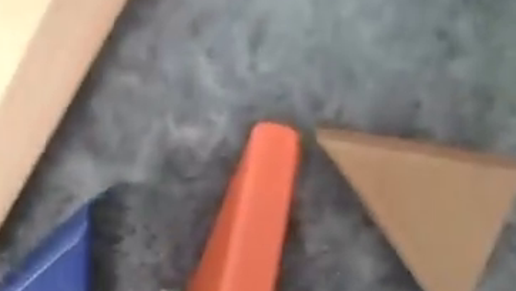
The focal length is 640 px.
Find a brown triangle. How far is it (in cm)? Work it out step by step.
Pixel: (431, 207)
Edge pixels: (382, 232), (491, 154)
Apparent size = √((491 - 382)² + (232 - 154)²) = 134 px
Real size ≈ 2.3 cm
Distance = focal length × real size / apparent size = 640 × 2.3 / 134 = 11.0 cm
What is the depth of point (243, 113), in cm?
11.4
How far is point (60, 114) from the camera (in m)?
0.106
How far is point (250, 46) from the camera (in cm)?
10.9
